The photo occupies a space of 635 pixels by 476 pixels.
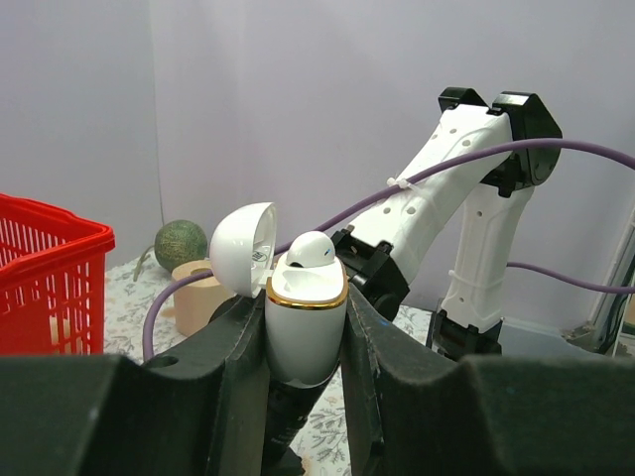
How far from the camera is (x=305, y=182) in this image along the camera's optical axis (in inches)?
34.56

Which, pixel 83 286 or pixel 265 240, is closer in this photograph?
pixel 265 240

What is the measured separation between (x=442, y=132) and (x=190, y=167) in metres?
0.74

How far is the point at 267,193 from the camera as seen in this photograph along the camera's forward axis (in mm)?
922

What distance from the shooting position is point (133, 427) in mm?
37

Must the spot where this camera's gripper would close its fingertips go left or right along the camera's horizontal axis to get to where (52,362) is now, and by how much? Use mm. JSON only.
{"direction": "left", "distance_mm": 22}

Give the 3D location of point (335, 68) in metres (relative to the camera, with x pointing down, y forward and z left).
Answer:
(-0.344, 0.773, -0.052)

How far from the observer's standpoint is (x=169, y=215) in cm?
105.7

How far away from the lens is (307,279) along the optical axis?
0.394 ft

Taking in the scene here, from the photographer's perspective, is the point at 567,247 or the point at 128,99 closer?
the point at 567,247

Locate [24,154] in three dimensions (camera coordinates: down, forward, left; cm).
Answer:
(-15.8, 69.3, 51.4)

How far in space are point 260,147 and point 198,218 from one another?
0.892 feet

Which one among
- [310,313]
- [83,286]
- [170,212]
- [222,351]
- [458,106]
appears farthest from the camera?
[170,212]

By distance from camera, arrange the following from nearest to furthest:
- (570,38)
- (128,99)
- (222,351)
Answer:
1. (222,351)
2. (570,38)
3. (128,99)

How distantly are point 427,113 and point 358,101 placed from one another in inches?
5.37

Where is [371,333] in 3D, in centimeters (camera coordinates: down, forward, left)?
(2.2, 9.2, -1.5)

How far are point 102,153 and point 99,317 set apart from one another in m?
0.48

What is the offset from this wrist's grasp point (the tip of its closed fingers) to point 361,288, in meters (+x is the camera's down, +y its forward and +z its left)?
(0.019, 0.158, -0.042)

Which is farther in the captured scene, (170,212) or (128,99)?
(170,212)

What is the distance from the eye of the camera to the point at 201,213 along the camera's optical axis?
39.90 inches

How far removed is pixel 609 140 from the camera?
65.7 centimetres

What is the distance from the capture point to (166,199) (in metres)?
1.04

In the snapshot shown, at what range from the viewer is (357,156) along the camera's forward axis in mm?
816

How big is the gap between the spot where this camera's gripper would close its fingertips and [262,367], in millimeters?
49

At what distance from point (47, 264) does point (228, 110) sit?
1.927 feet

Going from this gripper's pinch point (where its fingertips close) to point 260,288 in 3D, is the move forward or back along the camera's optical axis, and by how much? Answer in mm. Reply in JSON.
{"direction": "back", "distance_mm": 23}

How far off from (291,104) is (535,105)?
561 millimetres
